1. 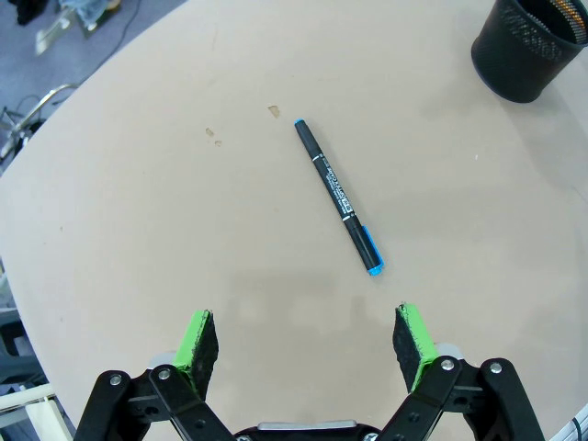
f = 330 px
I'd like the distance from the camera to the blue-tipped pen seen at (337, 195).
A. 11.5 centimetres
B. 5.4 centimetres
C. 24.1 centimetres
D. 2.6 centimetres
C
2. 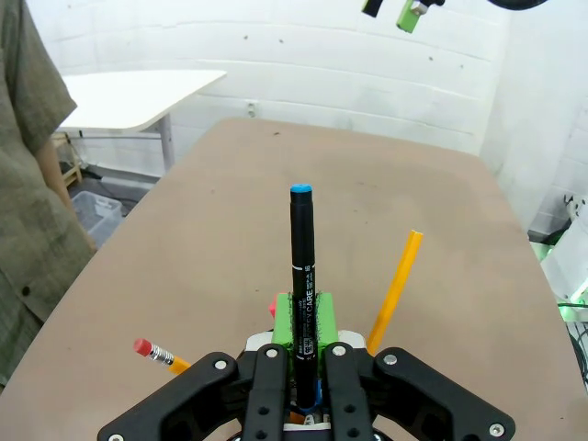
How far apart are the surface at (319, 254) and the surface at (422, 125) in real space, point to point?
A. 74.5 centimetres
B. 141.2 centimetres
B
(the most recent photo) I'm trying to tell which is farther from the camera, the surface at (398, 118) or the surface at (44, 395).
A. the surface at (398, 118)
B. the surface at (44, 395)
A
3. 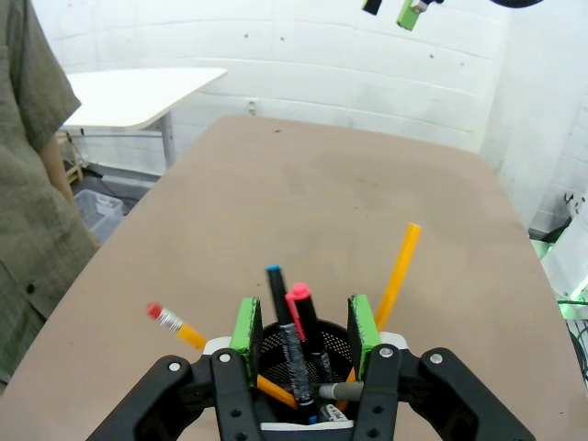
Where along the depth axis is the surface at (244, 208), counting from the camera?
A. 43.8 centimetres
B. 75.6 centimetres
A
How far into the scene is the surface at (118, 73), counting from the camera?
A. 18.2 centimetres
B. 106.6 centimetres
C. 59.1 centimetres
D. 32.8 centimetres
B
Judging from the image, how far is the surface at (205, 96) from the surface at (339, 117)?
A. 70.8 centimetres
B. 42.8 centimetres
A
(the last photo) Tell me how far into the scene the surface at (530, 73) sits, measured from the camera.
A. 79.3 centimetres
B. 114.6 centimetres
B
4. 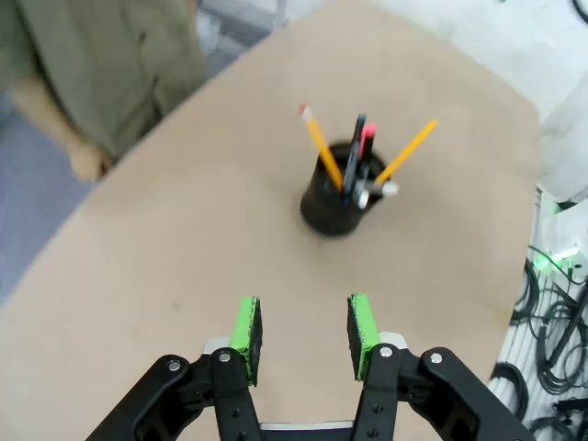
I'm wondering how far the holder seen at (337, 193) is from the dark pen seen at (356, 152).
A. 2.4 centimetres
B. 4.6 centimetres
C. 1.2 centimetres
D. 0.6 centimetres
B
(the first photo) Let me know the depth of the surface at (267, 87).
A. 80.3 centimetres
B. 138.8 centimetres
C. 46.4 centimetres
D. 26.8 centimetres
D
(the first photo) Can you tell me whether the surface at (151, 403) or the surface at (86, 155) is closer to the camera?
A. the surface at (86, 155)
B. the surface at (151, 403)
B
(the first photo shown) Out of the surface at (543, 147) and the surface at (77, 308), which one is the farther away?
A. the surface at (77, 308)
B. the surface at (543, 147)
A
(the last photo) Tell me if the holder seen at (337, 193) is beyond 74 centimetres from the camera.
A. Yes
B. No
B
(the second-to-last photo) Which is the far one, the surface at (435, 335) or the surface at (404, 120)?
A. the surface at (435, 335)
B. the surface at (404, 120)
B
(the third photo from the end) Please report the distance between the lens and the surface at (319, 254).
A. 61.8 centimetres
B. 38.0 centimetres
B
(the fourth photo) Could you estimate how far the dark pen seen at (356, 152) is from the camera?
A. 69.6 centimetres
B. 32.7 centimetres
B
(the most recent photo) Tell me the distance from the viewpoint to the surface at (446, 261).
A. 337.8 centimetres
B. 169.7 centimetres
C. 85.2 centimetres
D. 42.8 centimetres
D
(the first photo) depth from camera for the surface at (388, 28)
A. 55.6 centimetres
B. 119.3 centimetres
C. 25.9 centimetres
C
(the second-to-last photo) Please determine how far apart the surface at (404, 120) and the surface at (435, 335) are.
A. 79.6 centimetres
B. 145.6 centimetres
B
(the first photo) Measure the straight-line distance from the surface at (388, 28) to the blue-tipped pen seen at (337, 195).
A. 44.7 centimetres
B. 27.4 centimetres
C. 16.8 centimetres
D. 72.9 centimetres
C
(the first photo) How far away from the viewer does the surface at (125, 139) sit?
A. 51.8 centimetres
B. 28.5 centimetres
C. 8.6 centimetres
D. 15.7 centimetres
B
